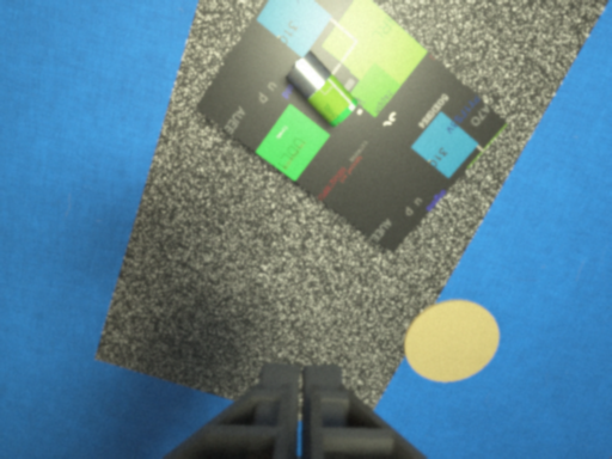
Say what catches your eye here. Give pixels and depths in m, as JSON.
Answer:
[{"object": "coaster", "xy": [451, 340], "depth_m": 0.420}, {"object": "book", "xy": [387, 129], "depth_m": 0.325}, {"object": "battery", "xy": [322, 89], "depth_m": 0.289}]

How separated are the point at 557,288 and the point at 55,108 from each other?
48.3 cm

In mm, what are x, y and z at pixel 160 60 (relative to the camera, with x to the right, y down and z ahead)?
(-115, -134, 329)

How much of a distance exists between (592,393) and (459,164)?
0.32 metres

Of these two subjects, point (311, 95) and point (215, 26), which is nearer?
point (311, 95)

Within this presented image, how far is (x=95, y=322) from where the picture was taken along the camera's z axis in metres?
0.41

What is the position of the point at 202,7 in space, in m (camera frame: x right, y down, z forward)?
(-0.079, -0.169, 0.317)

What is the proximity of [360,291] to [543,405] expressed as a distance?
25.4 cm

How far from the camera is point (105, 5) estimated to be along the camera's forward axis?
315 mm

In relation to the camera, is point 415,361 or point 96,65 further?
point 415,361

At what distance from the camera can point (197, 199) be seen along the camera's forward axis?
367 mm

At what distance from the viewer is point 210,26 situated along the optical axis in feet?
1.06

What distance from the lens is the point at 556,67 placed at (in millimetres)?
339

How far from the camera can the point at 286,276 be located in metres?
0.40

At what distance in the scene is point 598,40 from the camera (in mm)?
333

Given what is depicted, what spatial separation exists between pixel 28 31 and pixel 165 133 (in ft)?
0.41

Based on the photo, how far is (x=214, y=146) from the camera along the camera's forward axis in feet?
1.16

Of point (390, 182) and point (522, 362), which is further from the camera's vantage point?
point (522, 362)
